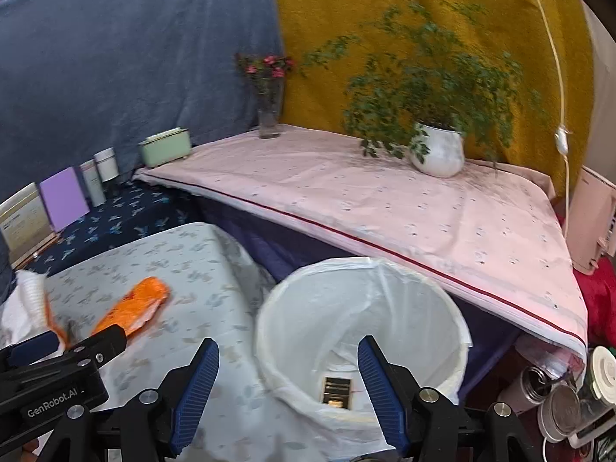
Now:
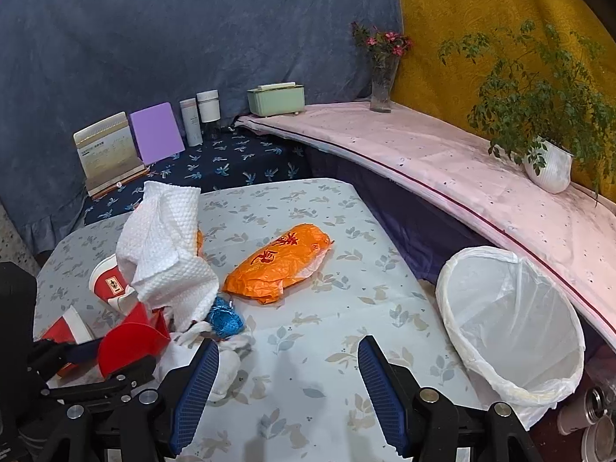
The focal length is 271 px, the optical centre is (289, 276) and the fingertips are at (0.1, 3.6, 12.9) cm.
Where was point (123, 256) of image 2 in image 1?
[6, 328]
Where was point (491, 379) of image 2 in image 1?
[298, 403]
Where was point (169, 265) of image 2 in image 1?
[26, 333]
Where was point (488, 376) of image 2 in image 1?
[293, 402]
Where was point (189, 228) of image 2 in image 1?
[38, 305]
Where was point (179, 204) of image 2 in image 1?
[31, 288]
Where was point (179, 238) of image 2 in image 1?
[34, 312]
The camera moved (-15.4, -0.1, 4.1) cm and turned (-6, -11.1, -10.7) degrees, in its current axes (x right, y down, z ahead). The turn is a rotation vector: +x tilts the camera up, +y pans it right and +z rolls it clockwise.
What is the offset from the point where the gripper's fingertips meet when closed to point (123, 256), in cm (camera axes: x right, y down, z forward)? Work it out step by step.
In image 1: (6, 328)
Lens distortion: too large to triangulate
Estimated depth ≈ 20.2 cm
Right of the camera ≈ -14.3 cm
Down from the camera ≈ -1.7 cm
Offset = (right, down, depth) - fingertips = (-14.3, -1.7, 20.2) - (0.1, 3.6, 12.9) = (-14.4, -5.3, 7.3) cm
If I closed now, would that point be between the fingertips? no
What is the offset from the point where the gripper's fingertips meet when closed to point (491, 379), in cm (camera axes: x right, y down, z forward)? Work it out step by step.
In image 1: (298, 403)
Lens distortion: too large to triangulate
Estimated depth ≈ 18.3 cm
Right of the camera ≈ 18.7 cm
Down from the camera ≈ 9.5 cm
Offset = (right, down, depth) - fingertips = (18.7, 9.5, 18.3) - (0.1, 3.6, 12.9) = (18.6, 5.9, 5.4) cm
If I closed now, would that point be between the fingertips? no
